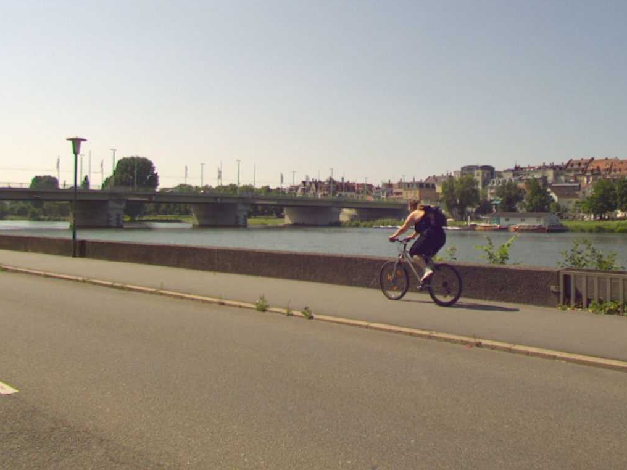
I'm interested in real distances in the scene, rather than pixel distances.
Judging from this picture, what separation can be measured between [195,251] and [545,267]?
9.84 metres

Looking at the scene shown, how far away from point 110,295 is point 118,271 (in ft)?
17.9

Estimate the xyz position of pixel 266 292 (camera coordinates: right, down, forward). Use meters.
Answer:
(-0.91, 1.09, 12.52)

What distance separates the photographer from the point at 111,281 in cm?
1539

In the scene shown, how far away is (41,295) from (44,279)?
3700mm

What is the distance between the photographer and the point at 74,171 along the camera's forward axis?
70.4ft

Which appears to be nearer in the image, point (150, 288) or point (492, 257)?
point (492, 257)

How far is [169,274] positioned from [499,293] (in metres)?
9.67

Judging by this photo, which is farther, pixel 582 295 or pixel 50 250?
pixel 50 250

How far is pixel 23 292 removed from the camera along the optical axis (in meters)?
13.9

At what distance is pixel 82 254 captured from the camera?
69.5 feet

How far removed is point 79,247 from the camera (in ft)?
71.2

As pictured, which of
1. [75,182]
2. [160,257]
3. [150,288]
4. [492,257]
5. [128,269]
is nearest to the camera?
[492,257]

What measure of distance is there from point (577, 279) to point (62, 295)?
990 centimetres

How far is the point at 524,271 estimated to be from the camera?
977 centimetres

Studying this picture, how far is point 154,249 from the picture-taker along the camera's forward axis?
18763 millimetres

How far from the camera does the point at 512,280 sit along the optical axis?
989 cm

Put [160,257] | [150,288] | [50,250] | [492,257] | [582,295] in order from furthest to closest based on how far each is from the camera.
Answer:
[50,250], [160,257], [150,288], [492,257], [582,295]

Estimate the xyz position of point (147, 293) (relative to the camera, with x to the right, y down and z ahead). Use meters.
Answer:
(-3.32, 1.12, 12.94)

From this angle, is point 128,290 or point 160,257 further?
point 160,257

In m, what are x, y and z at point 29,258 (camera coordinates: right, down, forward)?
(-10.69, 0.83, 24.55)

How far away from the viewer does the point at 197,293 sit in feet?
41.0

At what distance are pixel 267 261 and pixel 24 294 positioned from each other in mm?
4976
